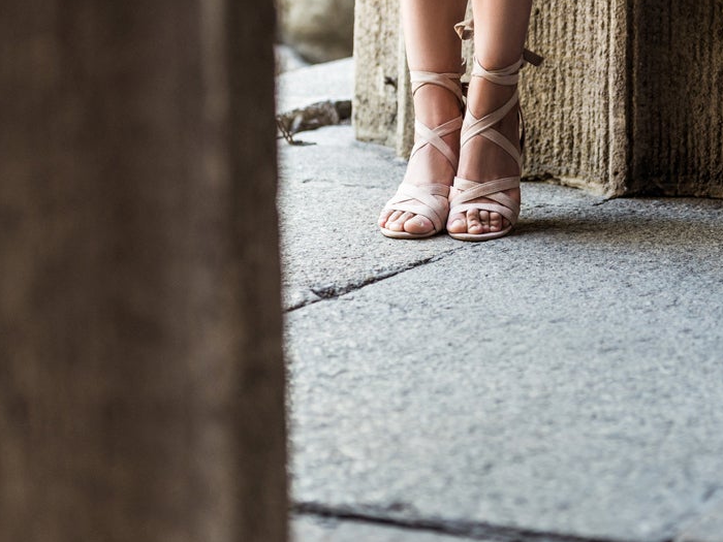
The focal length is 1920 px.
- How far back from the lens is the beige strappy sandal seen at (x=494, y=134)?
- About 8.1 feet from the camera.
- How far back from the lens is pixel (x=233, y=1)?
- Close to 4.4 feet.
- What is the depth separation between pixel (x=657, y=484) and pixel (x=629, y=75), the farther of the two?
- 3.4 feet more distance.
